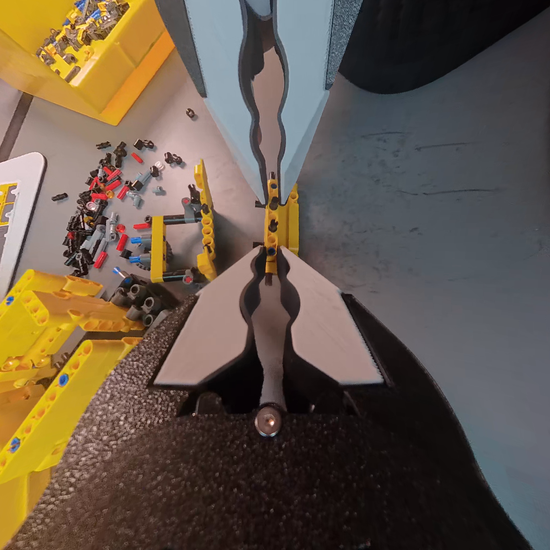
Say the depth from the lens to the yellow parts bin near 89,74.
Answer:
0.214 m
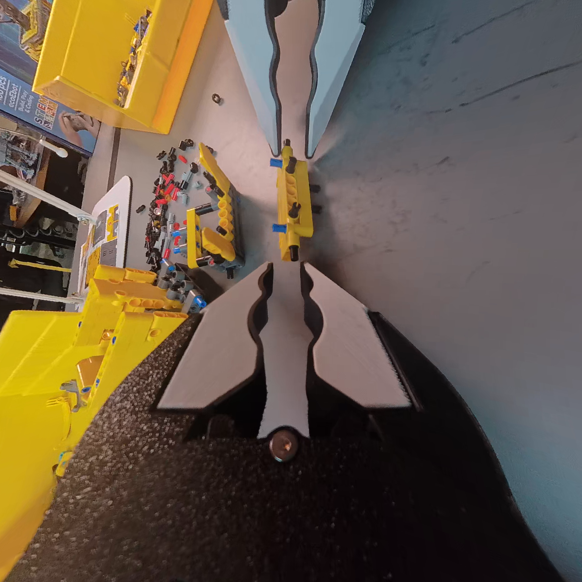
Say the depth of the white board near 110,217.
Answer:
0.372 m
